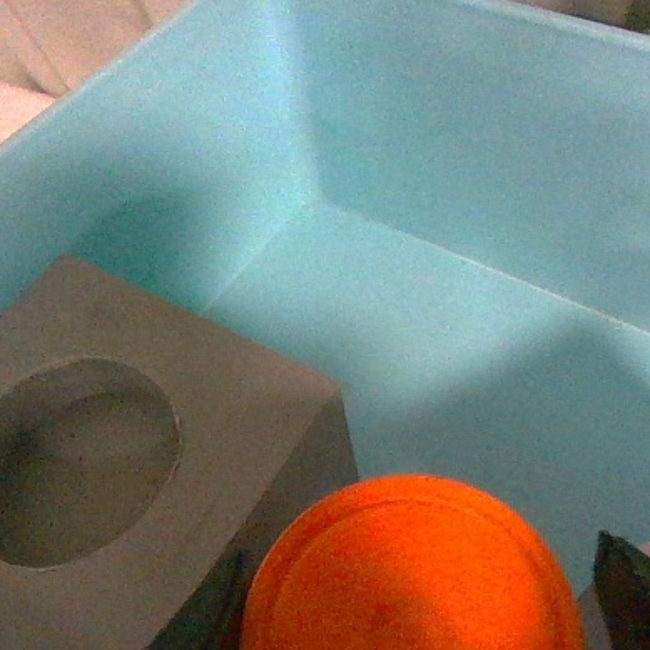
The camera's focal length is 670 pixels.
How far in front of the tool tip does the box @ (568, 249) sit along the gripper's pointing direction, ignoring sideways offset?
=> 0.170 m
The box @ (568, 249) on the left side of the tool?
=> no
